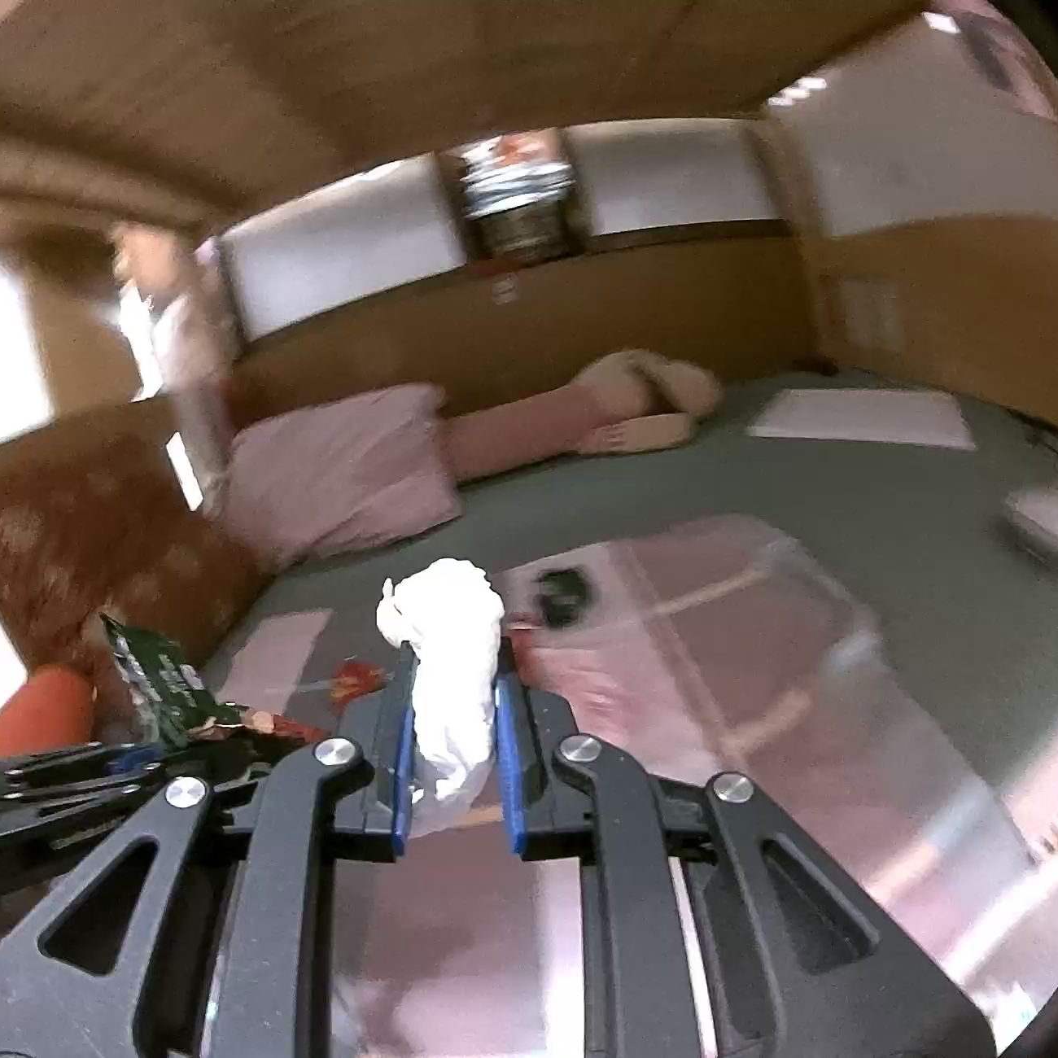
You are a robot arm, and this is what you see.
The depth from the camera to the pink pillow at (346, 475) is 991 millimeters.
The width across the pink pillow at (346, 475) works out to 488 millimeters.
